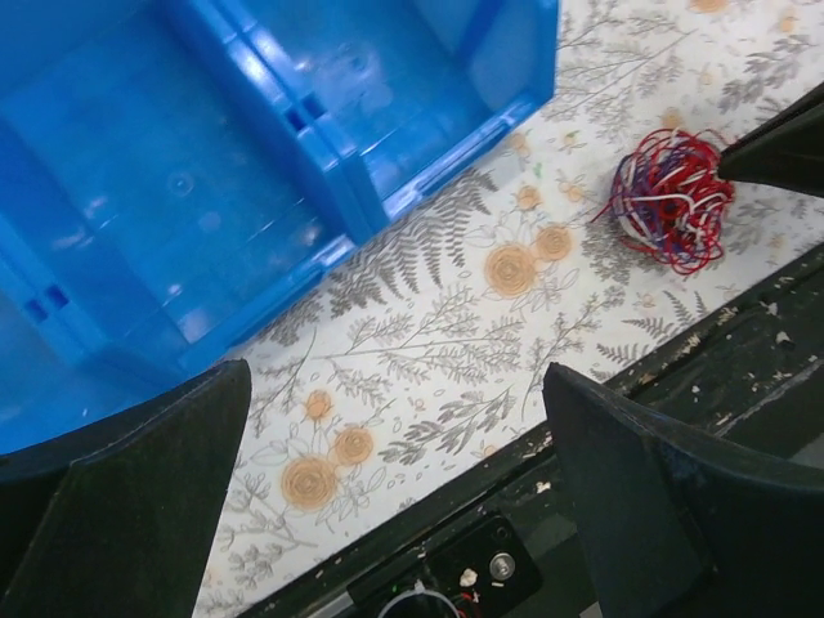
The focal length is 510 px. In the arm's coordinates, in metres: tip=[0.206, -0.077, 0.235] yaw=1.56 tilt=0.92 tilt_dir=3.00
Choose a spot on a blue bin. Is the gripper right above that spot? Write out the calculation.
Blue bin: at (204, 153)
Where the gripper would land: (351, 348)
Offset right in the image ≈ -0.103 m
Offset up in the image ≈ 0.135 m
Image right, in the arm's axes = (cos(yaw), sin(yaw)) = (cos(1.56), sin(1.56)) = (0.011, 1.000)
Image up, in the arm's axes = (-sin(yaw), cos(yaw)) = (-1.000, 0.011)
Move = offset right × image right + offset up × image up = -0.103 × (0.011, 1.000) + 0.135 × (-1.000, 0.011) = (-0.136, -0.102) m
Goal = tip + move = (0.206, -0.077) + (-0.136, -0.102) = (0.070, -0.179) m
Distance to move = √((-0.136)² + (-0.102)²) = 0.170 m
Lined up (within 0.02 m)? 0.170 ≥ 0.02, so no
